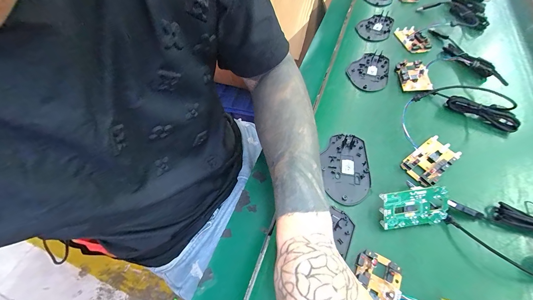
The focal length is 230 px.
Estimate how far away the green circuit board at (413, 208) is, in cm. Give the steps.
Edge pixels: (379, 210), (448, 202)
Physical size ~ 8.2 cm
Apparent size = sqrt((448 - 379)**2 + (210 - 202)**2) = 69 px
Depth = focal length * physical size / apparent size = 230 * 8.2 / 69 = 27.3 cm
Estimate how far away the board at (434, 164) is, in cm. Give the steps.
Edge pixels: (448, 143), (414, 179)
Physical size ~ 7.1 cm
Apparent size = sqrt((448 - 414)**2 + (179 - 143)**2) = 50 px
Depth = focal length * physical size / apparent size = 230 * 7.1 / 50 = 32.7 cm
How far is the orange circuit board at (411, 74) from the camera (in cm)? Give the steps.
Edge pixels: (395, 70), (428, 70)
Physical size ~ 6.1 cm
Apparent size = 428 - 395 = 33 px
Depth = focal length * physical size / apparent size = 230 * 6.1 / 33 = 42.5 cm
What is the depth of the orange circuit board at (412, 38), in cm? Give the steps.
Edge pixels: (398, 27), (426, 52)
Physical size ~ 8.0 cm
Apparent size = sqrt((426 - 398)**2 + (52 - 27)**2) = 38 px
Depth = focal length * physical size / apparent size = 230 * 8.0 / 38 = 48.4 cm
